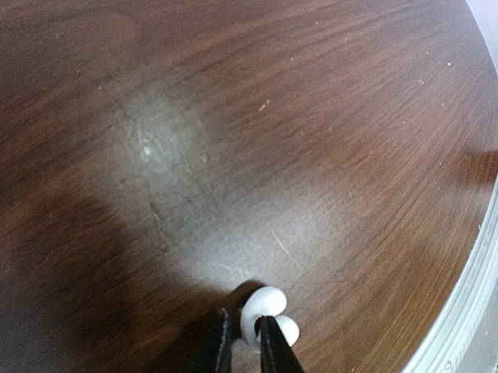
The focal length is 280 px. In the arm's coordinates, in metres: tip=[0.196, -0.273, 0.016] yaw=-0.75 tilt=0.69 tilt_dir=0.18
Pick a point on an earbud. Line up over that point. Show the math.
Earbud: at (267, 301)
Going straight down, the gripper lands at: (243, 325)
Offset right in the picture ≈ 0.012 m
Offset up in the picture ≈ 0.008 m
Picture right, in the arm's axes = (cos(yaw), sin(yaw)) = (cos(-0.75), sin(-0.75)) = (0.732, -0.682)
Picture up, in the arm's axes = (-sin(yaw), cos(yaw)) = (0.682, 0.732)
Move = offset right × picture right + offset up × picture up = 0.012 × (0.732, -0.682) + 0.008 × (0.682, 0.732) = (0.014, -0.002) m
New position = tip + move = (0.196, -0.273) + (0.014, -0.002) = (0.210, -0.275) m
Length of the move = √(0.014² + (-0.002)²) = 0.014 m
Lined up before the move (within 0.02 m)? 0.014 < 0.02, so yes
